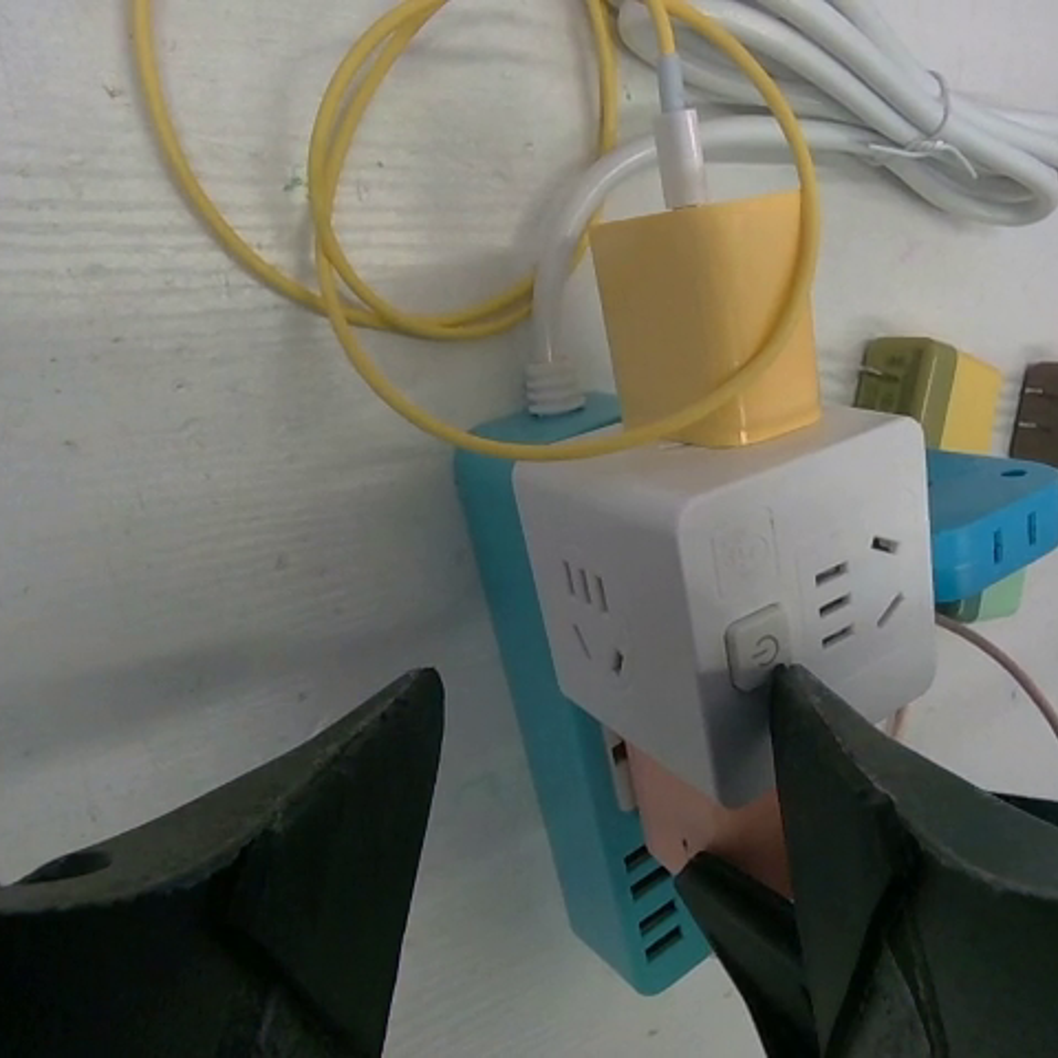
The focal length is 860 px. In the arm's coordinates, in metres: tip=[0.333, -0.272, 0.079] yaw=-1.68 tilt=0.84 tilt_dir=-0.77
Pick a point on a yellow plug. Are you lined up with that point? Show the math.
Yellow plug: at (695, 276)
Where the gripper would land if lowered vertically: (573, 659)
Error right in the image ≈ 0.016 m
Error up in the image ≈ 0.067 m
Image right, in the arm's axes = (cos(yaw), sin(yaw)) = (cos(-1.68), sin(-1.68)) = (-0.109, -0.994)
Image up, in the arm's axes = (-sin(yaw), cos(yaw)) = (0.994, -0.109)
Move = error right · image right + error up · image up = 0.016 · (-0.109, -0.994) + 0.067 · (0.994, -0.109) = (0.065, -0.023) m
Goal = tip + move = (0.333, -0.272) + (0.065, -0.023) = (0.398, -0.295) m
Length of the move = √(0.065² + (-0.023)²) = 0.069 m
Lined up (within 0.02 m)? 0.069 ≥ 0.02, so no
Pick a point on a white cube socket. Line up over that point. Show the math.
White cube socket: at (695, 571)
Where the gripper would land if lowered vertically: (573, 659)
Error right in the image ≈ 0.005 m
Error up in the image ≈ 0.022 m
Image right, in the arm's axes = (cos(yaw), sin(yaw)) = (cos(-1.68), sin(-1.68)) = (-0.109, -0.994)
Image up, in the arm's axes = (-sin(yaw), cos(yaw)) = (0.994, -0.109)
Move = error right · image right + error up · image up = 0.005 · (-0.109, -0.994) + 0.022 · (0.994, -0.109) = (0.021, -0.007) m
Goal = tip + move = (0.333, -0.272) + (0.021, -0.007) = (0.354, -0.279) m
Length of the move = √(0.021² + (-0.007)²) = 0.022 m
Already lined up (within 0.02 m)? 0.022 ≥ 0.02, so no
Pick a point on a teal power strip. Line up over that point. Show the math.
Teal power strip: at (627, 913)
Where the gripper would land if lowered vertically: (573, 659)
Error right in the image ≈ 0.032 m
Error up in the image ≈ -0.084 m
Image right, in the arm's axes = (cos(yaw), sin(yaw)) = (cos(-1.68), sin(-1.68)) = (-0.109, -0.994)
Image up, in the arm's axes = (-sin(yaw), cos(yaw)) = (0.994, -0.109)
Move = error right · image right + error up · image up = 0.032 · (-0.109, -0.994) + (-0.084) · (0.994, -0.109) = (-0.087, -0.023) m
Goal = tip + move = (0.333, -0.272) + (-0.087, -0.023) = (0.246, -0.295) m
Length of the move = √((-0.087)² + (-0.023)²) = 0.090 m
Already lined up (within 0.02 m)? 0.090 ≥ 0.02, so no
